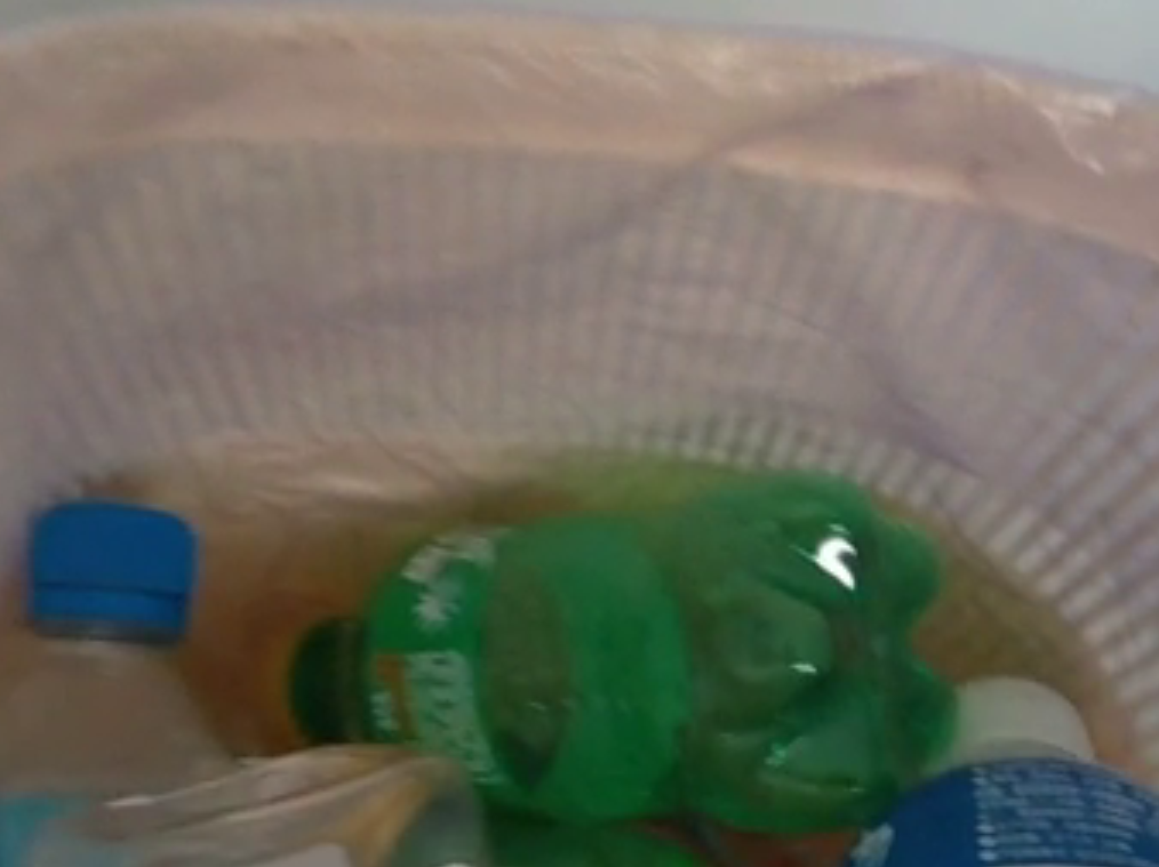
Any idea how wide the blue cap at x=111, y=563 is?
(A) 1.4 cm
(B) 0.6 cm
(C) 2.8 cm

(C)

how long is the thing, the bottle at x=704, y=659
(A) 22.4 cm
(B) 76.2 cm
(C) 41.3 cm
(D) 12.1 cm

(D)

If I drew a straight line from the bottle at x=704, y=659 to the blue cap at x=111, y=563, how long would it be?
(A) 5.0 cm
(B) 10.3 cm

(B)

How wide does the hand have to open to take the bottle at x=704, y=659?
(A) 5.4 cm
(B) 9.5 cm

(A)

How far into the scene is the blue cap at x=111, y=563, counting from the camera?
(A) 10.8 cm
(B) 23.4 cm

(B)

